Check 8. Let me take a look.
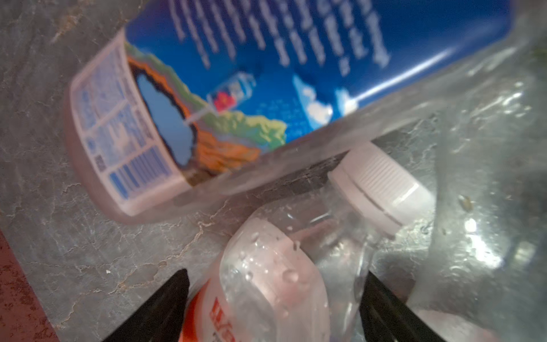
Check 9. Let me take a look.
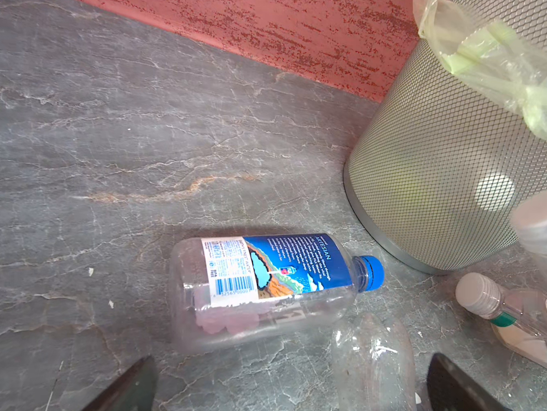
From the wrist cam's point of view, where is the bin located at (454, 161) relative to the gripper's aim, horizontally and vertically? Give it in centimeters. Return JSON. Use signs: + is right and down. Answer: {"right_cm": 15.2, "down_cm": -1.4}
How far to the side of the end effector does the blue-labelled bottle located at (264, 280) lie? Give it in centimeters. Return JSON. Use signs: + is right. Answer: {"right_cm": -1.6}
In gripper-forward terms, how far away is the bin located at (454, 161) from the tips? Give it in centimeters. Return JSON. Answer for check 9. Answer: {"result_cm": 18.1}
